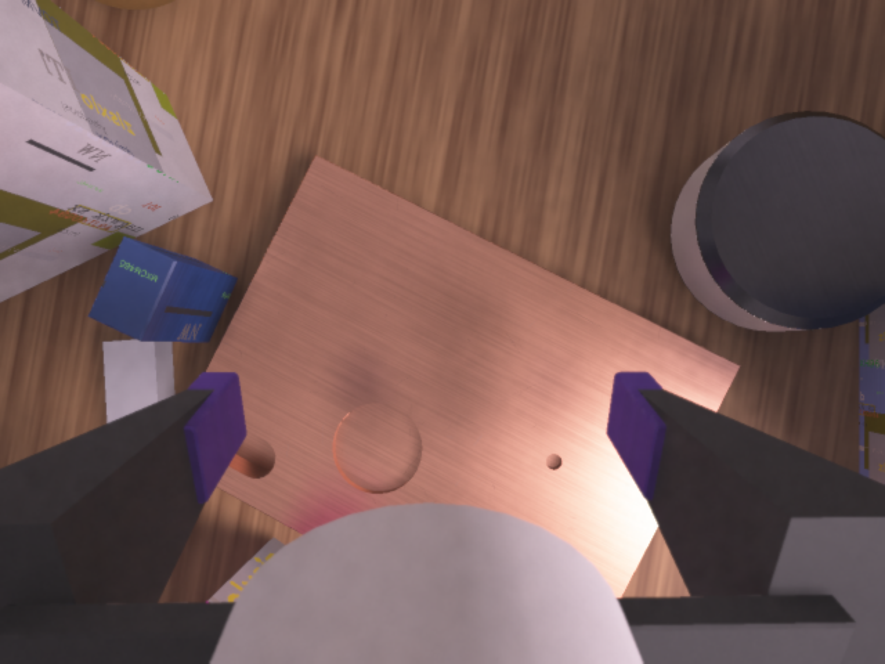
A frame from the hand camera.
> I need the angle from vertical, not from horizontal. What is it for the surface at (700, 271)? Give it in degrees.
0
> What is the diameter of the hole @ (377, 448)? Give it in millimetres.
38
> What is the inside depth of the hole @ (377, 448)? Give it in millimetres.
4
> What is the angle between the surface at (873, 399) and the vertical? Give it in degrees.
0
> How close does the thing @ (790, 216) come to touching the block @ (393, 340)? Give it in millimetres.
18
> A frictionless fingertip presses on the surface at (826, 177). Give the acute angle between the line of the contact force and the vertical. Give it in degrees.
0
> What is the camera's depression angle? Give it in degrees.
86
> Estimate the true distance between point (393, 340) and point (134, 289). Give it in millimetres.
99
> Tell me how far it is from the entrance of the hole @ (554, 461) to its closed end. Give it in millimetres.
4
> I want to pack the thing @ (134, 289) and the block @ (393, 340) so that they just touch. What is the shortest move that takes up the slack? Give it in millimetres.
13
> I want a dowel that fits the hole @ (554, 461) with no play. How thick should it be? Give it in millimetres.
7
